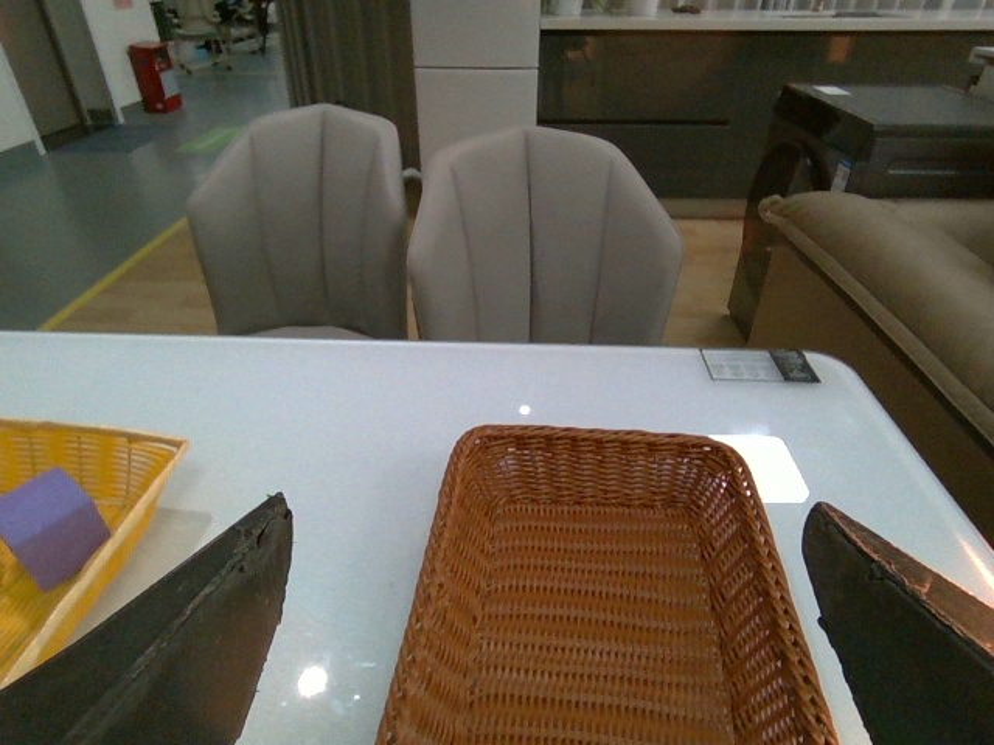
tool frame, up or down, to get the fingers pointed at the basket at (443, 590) down
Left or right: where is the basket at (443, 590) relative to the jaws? left
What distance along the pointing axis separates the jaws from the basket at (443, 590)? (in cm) about 22.3 cm
